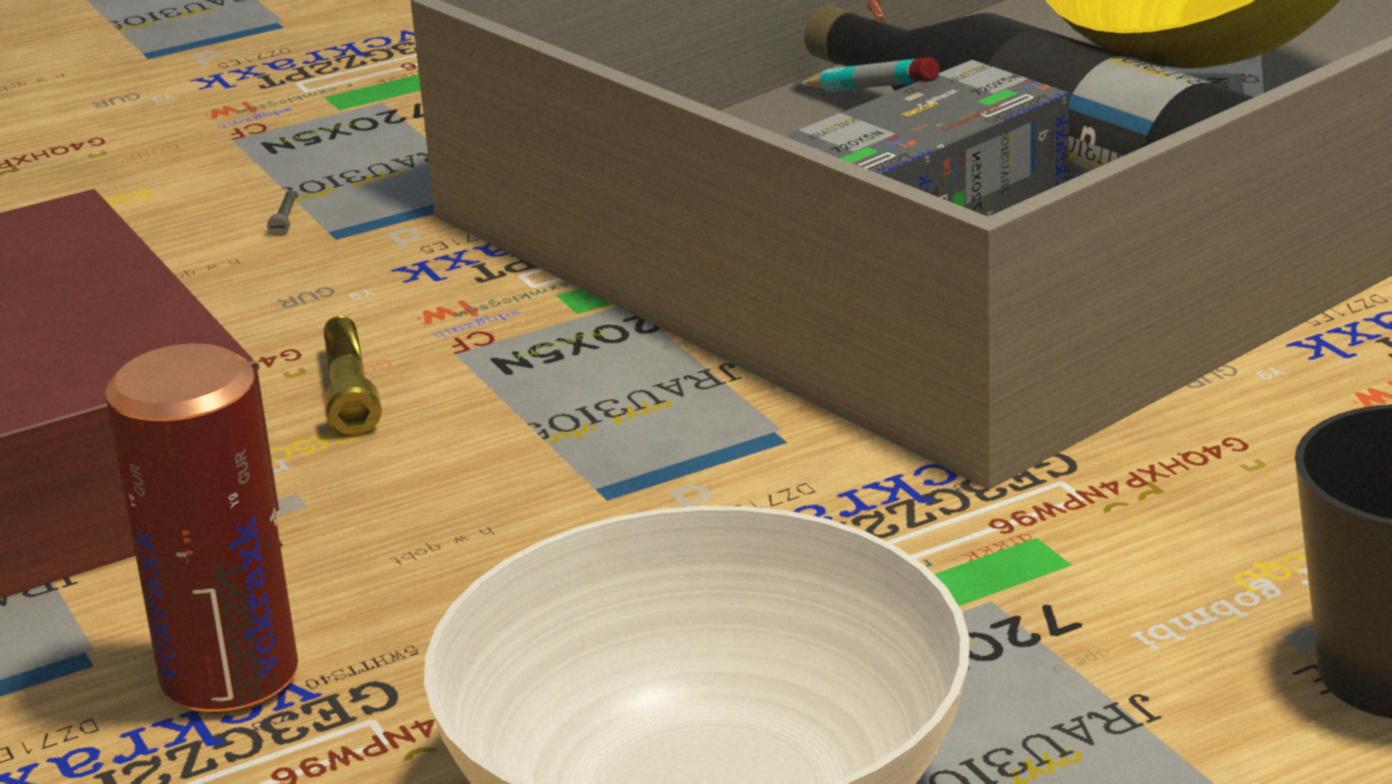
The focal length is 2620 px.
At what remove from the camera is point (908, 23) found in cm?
154.6

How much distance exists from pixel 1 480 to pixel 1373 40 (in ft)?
2.78

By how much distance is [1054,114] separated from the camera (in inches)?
49.91

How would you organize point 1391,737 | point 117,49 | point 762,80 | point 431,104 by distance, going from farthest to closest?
point 117,49, point 762,80, point 431,104, point 1391,737

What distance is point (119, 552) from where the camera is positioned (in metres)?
1.08

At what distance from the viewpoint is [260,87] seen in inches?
60.89

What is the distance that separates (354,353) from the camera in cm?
119.8

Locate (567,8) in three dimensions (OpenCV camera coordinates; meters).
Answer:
(-0.067, -0.201, 1.370)

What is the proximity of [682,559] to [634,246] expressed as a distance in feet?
0.97

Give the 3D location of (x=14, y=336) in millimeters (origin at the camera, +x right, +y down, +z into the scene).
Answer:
(-290, -23, 1112)

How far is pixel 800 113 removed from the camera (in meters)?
1.46

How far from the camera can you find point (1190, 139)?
1108mm

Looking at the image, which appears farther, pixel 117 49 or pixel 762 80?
pixel 117 49

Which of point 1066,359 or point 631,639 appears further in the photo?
point 1066,359

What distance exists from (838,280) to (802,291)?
0.088ft

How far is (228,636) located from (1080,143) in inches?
20.73

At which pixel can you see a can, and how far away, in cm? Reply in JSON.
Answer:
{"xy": [204, 526], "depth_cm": 94.2}

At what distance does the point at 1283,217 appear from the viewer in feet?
3.85
